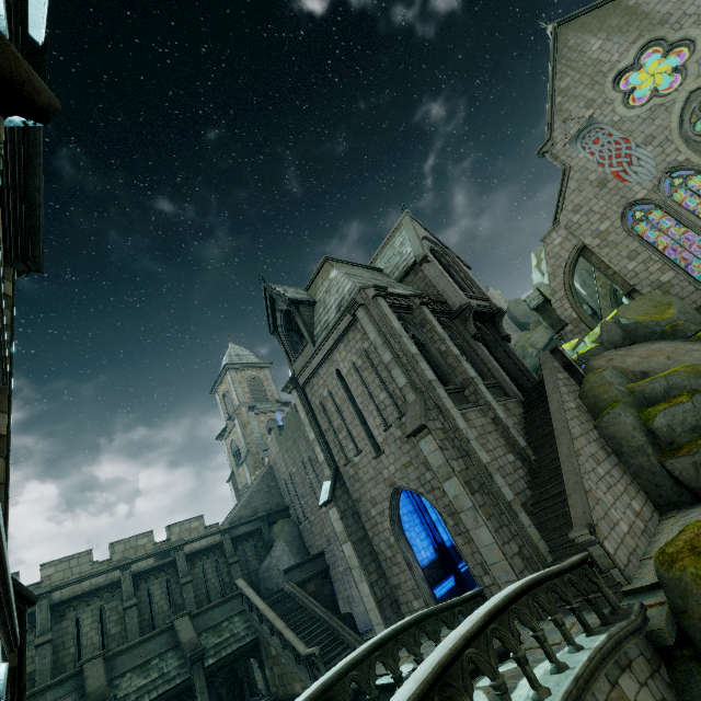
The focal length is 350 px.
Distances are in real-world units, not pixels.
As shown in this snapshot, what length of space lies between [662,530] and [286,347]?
57.6 ft

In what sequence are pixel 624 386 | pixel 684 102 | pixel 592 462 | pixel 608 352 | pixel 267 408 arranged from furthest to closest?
pixel 267 408, pixel 684 102, pixel 608 352, pixel 624 386, pixel 592 462

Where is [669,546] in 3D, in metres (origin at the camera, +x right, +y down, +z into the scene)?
(6.75, 4.13, 7.41)

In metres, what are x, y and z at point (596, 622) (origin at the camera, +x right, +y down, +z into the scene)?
(5.54, 6.14, 7.90)

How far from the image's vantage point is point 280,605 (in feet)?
63.1

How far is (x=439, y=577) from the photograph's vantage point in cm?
1631

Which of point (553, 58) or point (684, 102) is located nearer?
point (684, 102)

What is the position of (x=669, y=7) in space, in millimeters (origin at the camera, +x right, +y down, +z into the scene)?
(18034, -19395, 19797)

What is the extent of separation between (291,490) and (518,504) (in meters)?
19.2

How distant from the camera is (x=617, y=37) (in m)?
21.6

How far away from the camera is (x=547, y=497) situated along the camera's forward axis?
1192 cm

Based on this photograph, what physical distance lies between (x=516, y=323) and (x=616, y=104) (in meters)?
40.6

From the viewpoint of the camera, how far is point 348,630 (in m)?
17.0

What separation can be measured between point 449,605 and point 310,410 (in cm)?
1151

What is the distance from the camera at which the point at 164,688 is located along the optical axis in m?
14.8

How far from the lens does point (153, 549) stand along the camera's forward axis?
2103 cm

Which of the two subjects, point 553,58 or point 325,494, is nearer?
point 325,494

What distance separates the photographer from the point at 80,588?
18.3 m

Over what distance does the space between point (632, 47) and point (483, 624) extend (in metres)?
31.1

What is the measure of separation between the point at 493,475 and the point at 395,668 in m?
6.25

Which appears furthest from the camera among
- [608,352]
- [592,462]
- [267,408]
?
[267,408]

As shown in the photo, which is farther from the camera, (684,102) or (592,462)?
(684,102)

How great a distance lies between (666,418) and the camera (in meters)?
12.2
